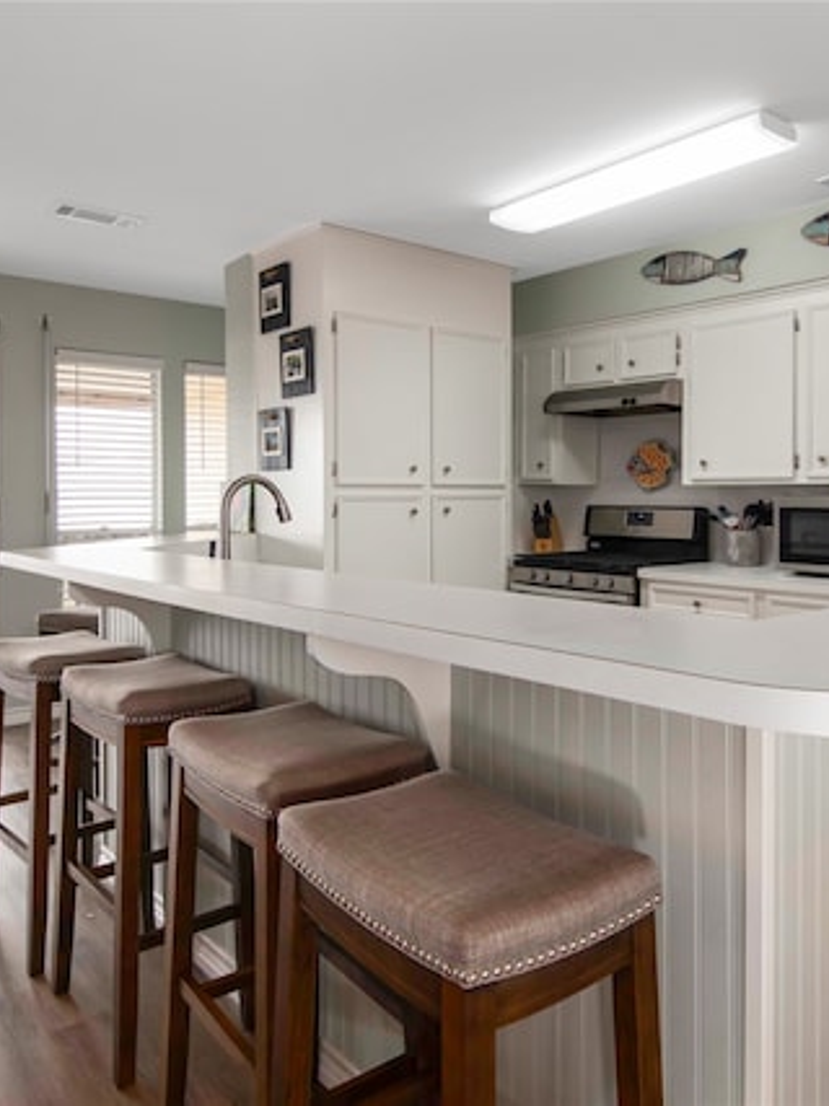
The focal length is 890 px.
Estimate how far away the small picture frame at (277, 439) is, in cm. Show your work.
Edge pixels: (275, 406), (274, 472)
Real size ≈ 31.8 cm
Size in the image = √((275 - 274)² + (472 - 406)²) = 66 px
Distance = focal length · real size / size in the image = 890 · 31.8 / 66 = 428.8 cm
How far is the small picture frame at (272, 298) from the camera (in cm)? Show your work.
Edge pixels: (274, 264), (274, 332)
Real size ≈ 32.6 cm
Size in the image = 332 - 264 = 68 px
Distance = focal length · real size / size in the image = 890 · 32.6 / 68 = 426.7 cm
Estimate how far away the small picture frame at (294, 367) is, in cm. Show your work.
Edge pixels: (296, 328), (297, 397)
Real size ≈ 32.1 cm
Size in the image = √((297 - 296)² + (397 - 328)²) = 69 px
Distance = focal length · real size / size in the image = 890 · 32.1 / 69 = 414.0 cm
